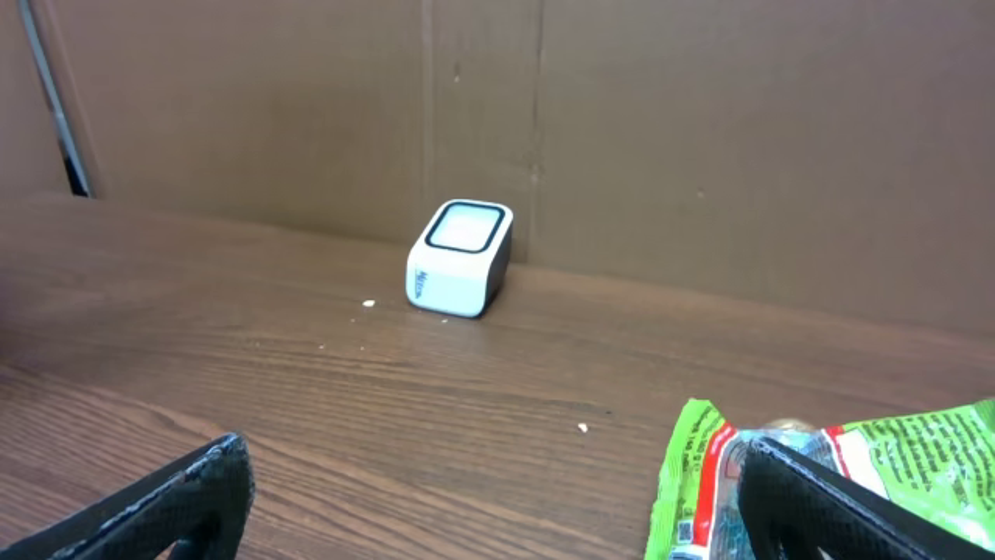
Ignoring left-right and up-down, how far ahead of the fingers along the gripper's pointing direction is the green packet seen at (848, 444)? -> The green packet seen at (848, 444) is 0.127 metres ahead.
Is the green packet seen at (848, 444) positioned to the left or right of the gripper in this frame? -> It's right for the green packet seen at (848, 444).
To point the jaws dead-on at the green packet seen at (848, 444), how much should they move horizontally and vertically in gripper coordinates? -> In the end effector's frame, pointing the fingers straight at the green packet seen at (848, 444) calls for a shift of 0.181 metres right and 0.112 metres down.
